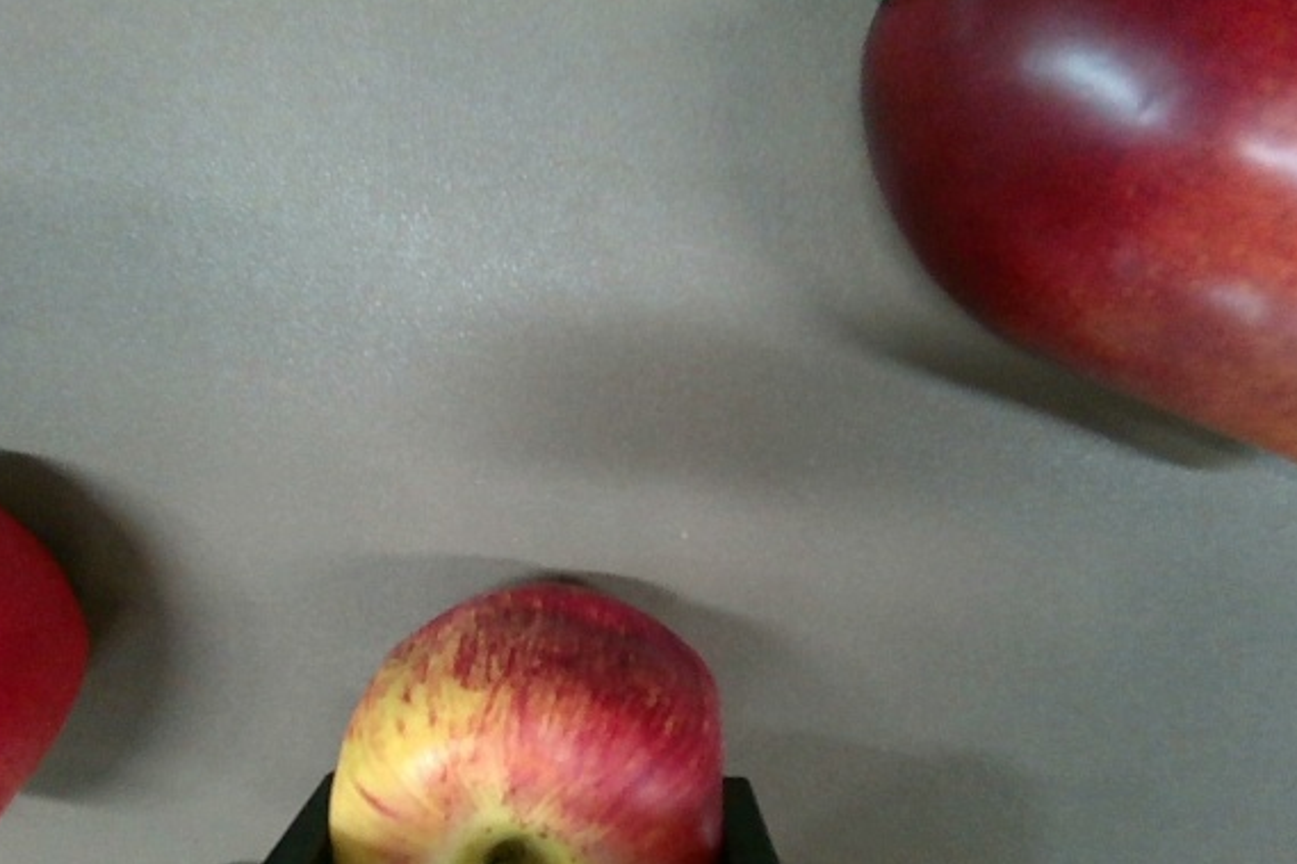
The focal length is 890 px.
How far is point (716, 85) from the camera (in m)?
0.159
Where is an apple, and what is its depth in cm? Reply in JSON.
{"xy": [525, 801], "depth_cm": 12.9}
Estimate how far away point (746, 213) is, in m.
0.164
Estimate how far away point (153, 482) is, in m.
0.184
